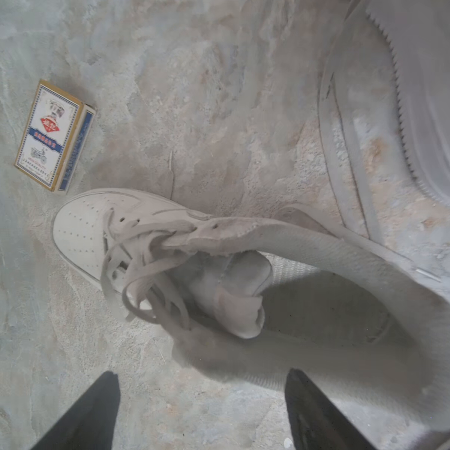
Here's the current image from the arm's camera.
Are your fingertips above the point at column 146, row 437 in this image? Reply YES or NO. YES
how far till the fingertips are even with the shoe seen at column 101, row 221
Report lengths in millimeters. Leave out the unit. 115
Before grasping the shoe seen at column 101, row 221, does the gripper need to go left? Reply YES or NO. YES
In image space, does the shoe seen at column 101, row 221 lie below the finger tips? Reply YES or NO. NO
